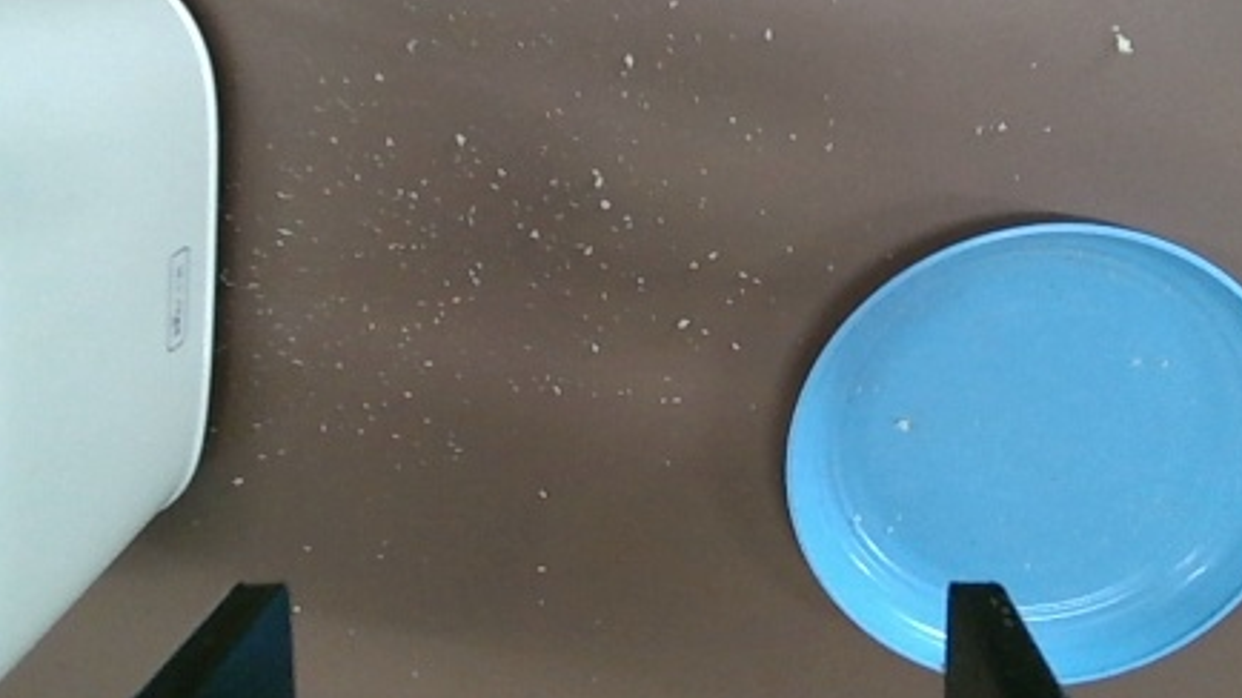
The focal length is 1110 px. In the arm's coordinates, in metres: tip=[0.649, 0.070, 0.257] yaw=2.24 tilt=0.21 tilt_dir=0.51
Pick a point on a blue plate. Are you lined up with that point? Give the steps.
Blue plate: pixel (1063, 410)
Going straight down, the gripper lands at: (688, 145)
Offset right in the picture: about 0.144 m
Offset up in the picture: about -0.108 m
Picture right, in the arm's axes = (cos(yaw), sin(yaw)) = (cos(2.24), sin(2.24)) = (-0.620, 0.784)
Picture up, in the arm's axes = (-sin(yaw), cos(yaw)) = (-0.784, -0.620)
Move = offset right * picture right + offset up * picture up = 0.144 * (-0.620, 0.784) + (-0.108) * (-0.784, -0.620) = (-0.005, 0.180) m
Goal = tip + move = (0.649, 0.070) + (-0.005, 0.180) = (0.644, 0.250) m
Length of the move = sqrt((-0.005)^2 + 0.180^2) = 0.180 m
Lined up (within 0.02 m)? 0.180 >= 0.02, so no
